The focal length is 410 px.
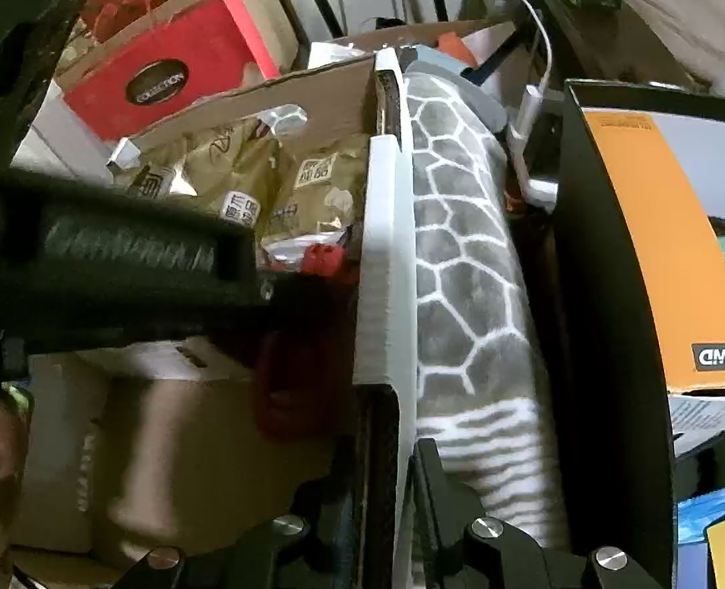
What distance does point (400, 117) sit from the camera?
159 millimetres

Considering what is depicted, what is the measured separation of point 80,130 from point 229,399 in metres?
0.771

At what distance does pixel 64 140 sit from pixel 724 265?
2.938 feet

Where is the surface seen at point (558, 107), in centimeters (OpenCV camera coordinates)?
(22.0, -22.3, 39.5)

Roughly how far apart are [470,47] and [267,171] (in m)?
0.545

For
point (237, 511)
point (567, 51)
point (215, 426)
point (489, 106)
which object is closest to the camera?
point (237, 511)

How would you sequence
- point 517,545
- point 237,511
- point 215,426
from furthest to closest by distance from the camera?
1. point 215,426
2. point 237,511
3. point 517,545

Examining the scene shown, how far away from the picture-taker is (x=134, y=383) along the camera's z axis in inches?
7.40

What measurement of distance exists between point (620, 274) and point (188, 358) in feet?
0.567

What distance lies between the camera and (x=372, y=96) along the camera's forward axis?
0.198 meters

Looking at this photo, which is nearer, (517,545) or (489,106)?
(517,545)

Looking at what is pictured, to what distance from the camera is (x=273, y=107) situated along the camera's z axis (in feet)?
0.678

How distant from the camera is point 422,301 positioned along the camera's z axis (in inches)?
6.78

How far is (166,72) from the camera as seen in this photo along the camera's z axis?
0.518 meters

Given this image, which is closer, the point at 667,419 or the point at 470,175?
the point at 667,419

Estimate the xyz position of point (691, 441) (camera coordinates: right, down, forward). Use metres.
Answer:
(0.118, 0.049, 0.103)

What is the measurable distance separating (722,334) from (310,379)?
14.2cm

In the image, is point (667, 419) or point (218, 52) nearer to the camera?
point (667, 419)

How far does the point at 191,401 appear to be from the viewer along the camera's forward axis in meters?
0.173

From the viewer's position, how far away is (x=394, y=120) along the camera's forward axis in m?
0.159

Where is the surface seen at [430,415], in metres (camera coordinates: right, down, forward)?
(0.025, 0.045, 0.146)

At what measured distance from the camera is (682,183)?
0.391ft
